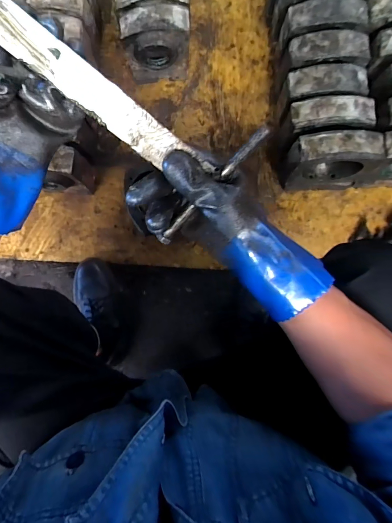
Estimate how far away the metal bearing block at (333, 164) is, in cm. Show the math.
Edges: (285, 161), (385, 158)
True size ≈ 22.8 cm
Apparent size = √((385 - 285)² + (161 - 158)²) = 100 px
Focal length ≈ 320 px
Distance from the camera = focal length × true size / apparent size = 320 × 22.8 / 100 = 73.0 cm
